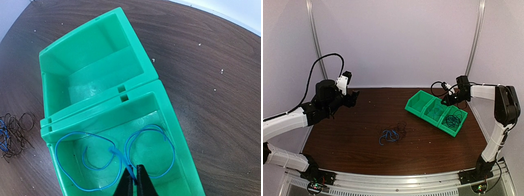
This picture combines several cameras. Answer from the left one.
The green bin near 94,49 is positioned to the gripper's left.
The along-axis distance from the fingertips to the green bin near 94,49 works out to 156 mm.
